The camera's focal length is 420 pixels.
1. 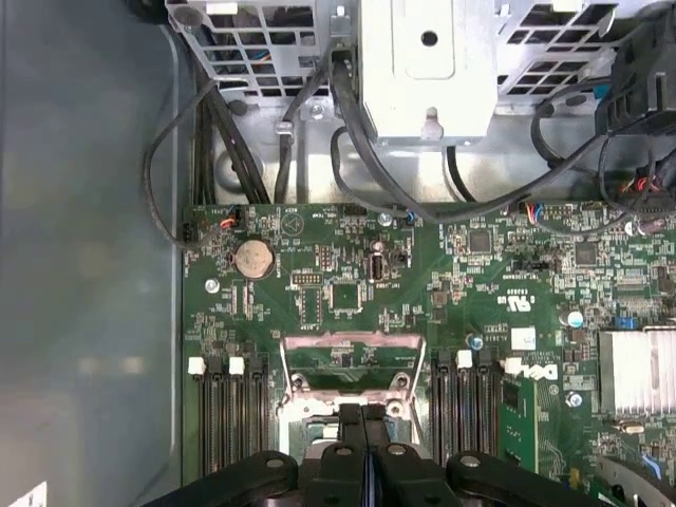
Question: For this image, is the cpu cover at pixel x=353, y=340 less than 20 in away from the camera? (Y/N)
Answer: Y

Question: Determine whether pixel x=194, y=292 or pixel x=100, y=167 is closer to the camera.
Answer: pixel x=100, y=167

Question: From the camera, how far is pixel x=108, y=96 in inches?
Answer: 6.3 in

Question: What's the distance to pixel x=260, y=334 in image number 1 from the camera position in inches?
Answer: 8.9 in

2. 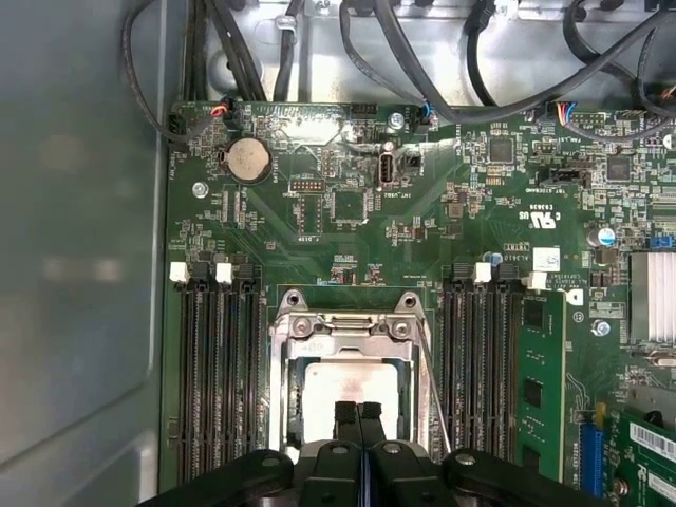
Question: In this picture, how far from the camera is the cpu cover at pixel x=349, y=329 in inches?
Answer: 7.7 in

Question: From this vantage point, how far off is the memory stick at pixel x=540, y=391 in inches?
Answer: 7.0 in

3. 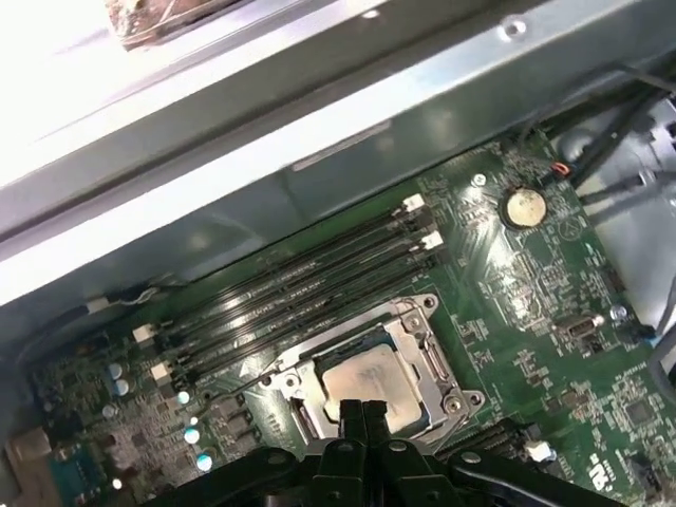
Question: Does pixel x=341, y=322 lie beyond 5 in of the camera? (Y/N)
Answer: Y

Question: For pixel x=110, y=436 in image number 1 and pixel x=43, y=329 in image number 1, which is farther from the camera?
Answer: pixel x=110, y=436 in image number 1

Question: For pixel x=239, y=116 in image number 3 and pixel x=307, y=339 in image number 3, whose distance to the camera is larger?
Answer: pixel x=307, y=339 in image number 3

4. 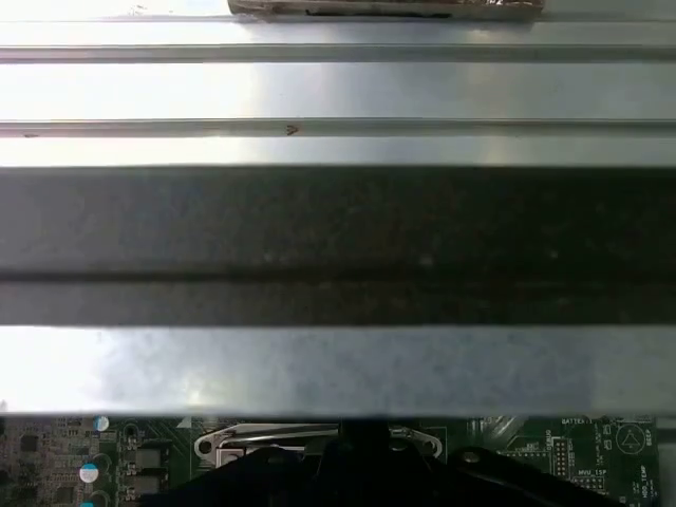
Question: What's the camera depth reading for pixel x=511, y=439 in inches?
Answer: 6.9 in

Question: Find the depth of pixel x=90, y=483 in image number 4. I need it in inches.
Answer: 6.8 in

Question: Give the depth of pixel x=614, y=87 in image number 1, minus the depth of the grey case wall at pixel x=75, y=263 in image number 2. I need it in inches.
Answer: 1.7 in

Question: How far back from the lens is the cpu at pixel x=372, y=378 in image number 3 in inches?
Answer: 8.3 in

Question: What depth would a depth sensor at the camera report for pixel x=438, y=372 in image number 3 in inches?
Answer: 8.4 in

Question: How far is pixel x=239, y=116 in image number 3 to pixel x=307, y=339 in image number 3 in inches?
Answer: 6.4 in

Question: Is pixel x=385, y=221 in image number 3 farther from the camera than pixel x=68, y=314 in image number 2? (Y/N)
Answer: Y

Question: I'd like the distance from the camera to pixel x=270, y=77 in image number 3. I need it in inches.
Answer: 2.8 in

